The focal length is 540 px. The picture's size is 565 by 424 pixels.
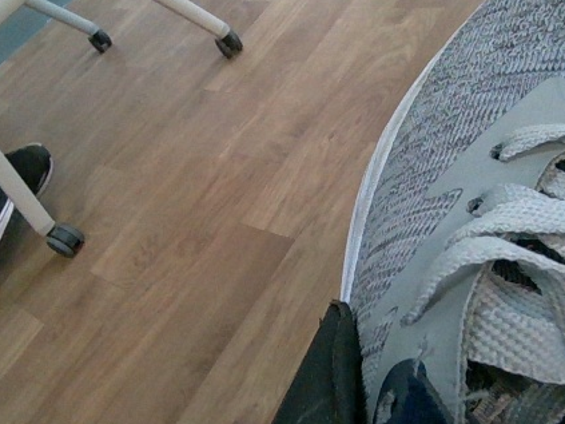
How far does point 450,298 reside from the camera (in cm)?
7.4

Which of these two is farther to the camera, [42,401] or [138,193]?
[138,193]

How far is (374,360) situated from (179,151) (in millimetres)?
1012

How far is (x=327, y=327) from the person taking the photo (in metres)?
0.084

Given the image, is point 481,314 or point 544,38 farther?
point 544,38

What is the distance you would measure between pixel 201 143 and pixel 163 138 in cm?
11.6

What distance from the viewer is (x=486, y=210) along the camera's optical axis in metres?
0.083

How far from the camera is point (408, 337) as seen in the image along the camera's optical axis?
3.01 inches

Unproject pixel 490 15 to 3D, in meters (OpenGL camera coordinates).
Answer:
(0.056, 0.053, -0.140)

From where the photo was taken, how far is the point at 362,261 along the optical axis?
110 millimetres

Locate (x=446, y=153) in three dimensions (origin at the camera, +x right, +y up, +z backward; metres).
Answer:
(0.035, 0.012, -0.111)

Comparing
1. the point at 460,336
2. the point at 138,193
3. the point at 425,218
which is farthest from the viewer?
the point at 138,193

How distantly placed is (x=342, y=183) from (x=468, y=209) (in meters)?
0.717

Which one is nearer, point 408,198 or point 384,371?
point 384,371

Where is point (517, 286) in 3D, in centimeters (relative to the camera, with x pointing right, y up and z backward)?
(3.4, -1.1, -7.6)

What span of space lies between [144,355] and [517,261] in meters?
0.759

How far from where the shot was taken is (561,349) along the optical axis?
0.072m

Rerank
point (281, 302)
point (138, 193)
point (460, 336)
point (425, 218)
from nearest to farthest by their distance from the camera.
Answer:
point (460, 336), point (425, 218), point (281, 302), point (138, 193)

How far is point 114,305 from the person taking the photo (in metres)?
0.862

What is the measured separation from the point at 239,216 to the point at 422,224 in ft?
2.530

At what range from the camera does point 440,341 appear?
7.1 centimetres

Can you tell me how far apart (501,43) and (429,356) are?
9.0 cm

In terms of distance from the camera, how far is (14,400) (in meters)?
0.828
